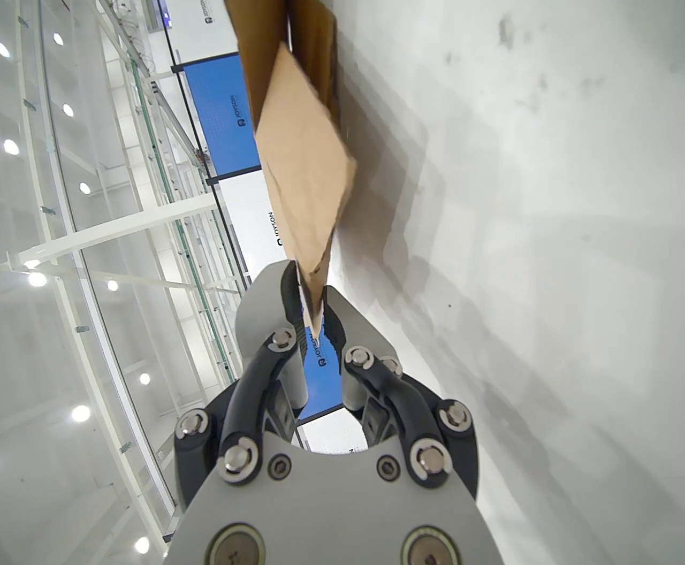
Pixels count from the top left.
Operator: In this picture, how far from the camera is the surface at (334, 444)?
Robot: 2728 millimeters.
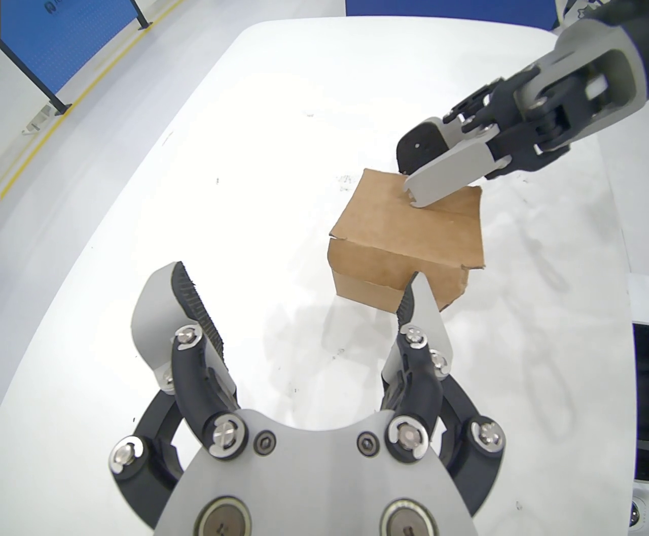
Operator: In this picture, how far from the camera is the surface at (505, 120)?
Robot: 117 millimeters.
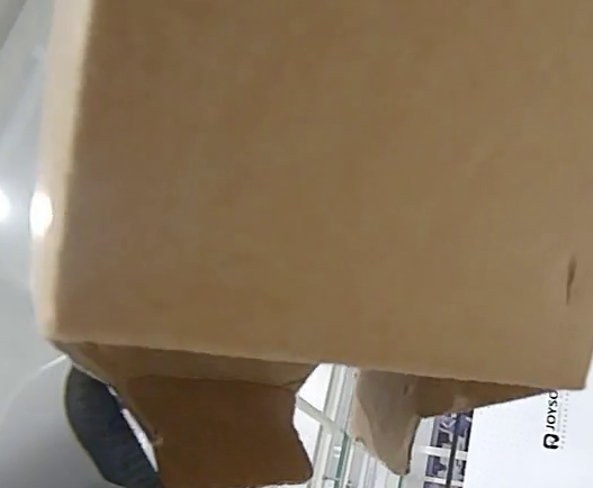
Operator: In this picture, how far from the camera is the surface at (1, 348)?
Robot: 5732 millimeters.
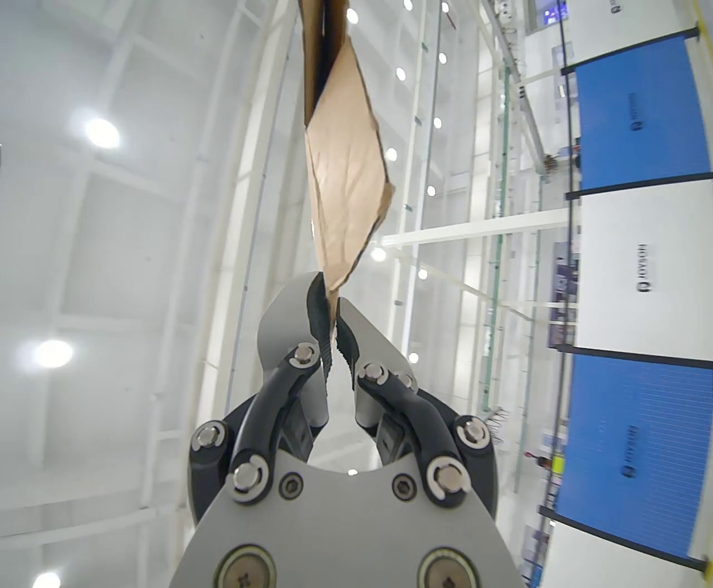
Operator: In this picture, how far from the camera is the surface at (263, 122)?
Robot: 4232 millimeters.
